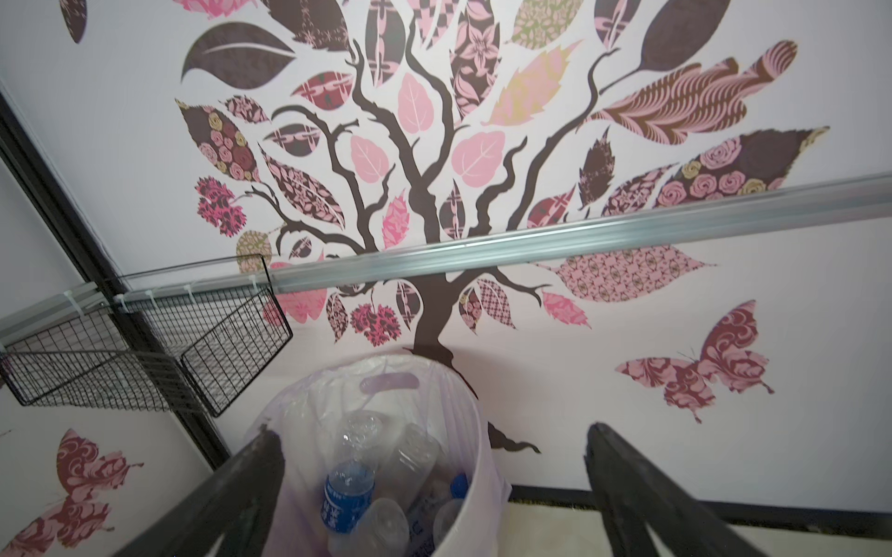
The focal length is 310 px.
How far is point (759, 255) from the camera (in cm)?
35.0
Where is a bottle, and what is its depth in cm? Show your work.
Location: (410, 463)
Edge pixels: (390, 456), (426, 477)
Apparent span = sqrt((426 - 390)^2 + (477 - 456)^2) = 42 px
Actual span ≈ 5.5 cm
Depth = focal length * actual span / apparent span = 310 * 5.5 / 42 = 40.6 cm
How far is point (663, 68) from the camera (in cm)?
29.4
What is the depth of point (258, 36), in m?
0.358
